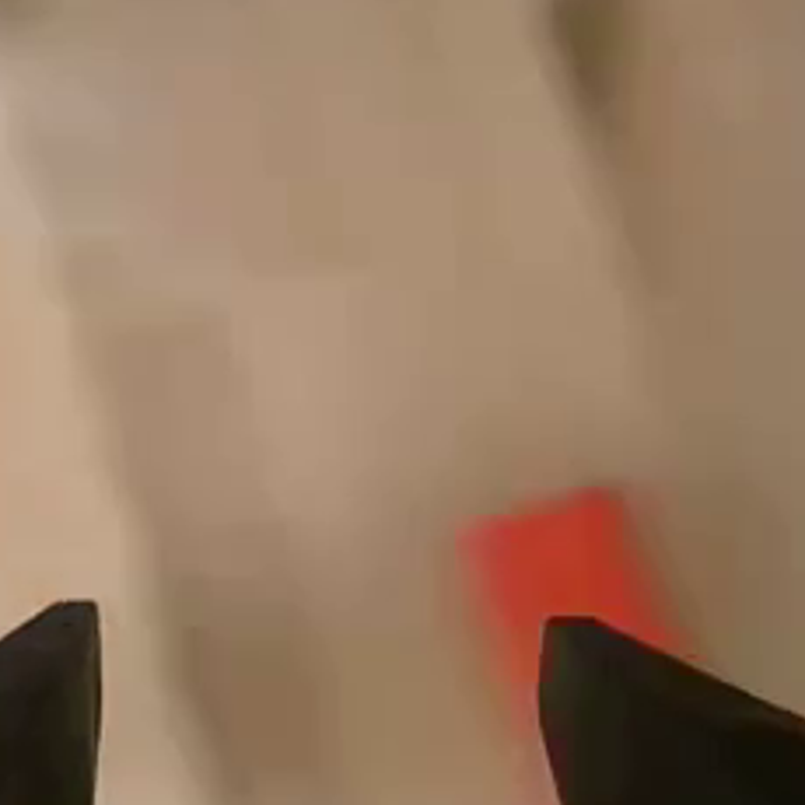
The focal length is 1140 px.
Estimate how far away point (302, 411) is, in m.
0.195
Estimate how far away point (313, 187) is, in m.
0.198
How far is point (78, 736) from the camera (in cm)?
10.2
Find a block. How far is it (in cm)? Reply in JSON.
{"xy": [568, 575], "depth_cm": 18.8}
